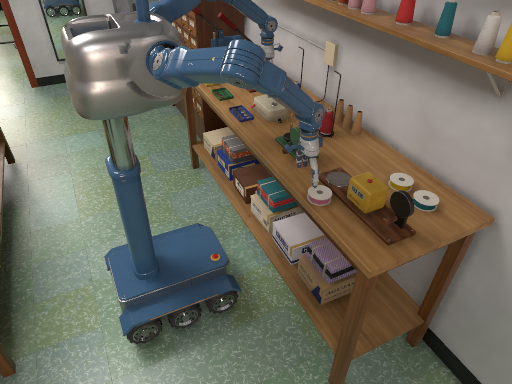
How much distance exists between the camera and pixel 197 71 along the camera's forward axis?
100.5 cm

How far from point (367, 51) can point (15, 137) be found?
122.94 inches

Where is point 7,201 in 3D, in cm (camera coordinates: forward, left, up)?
(269.7, 175.2, -6.7)

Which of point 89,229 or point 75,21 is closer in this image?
point 75,21

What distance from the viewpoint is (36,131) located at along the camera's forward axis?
347.8cm

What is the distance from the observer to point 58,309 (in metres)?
2.009

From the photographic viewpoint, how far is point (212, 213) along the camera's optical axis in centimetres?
261.9

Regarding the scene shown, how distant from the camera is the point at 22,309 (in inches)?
79.00

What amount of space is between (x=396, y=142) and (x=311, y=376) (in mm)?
1126

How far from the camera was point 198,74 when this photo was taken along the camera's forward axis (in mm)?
1010

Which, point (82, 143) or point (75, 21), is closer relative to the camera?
point (75, 21)

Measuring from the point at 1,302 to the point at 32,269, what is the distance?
0.771 feet

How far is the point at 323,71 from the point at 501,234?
1172mm

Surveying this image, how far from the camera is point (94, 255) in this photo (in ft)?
7.571

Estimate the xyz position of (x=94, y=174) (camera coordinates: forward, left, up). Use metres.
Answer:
(2.963, 1.251, 0.136)

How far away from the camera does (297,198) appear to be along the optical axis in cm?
146.0

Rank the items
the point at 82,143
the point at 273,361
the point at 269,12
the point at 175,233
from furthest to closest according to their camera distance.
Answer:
the point at 82,143 > the point at 269,12 > the point at 175,233 > the point at 273,361

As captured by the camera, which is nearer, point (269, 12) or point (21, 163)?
point (269, 12)

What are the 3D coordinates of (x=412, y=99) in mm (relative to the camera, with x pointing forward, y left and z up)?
(1557, -637, 376)

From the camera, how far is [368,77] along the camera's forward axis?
1753mm

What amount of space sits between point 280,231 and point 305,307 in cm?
41.2

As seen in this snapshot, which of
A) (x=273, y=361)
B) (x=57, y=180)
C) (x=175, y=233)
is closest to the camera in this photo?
(x=273, y=361)

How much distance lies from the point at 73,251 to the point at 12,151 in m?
1.459
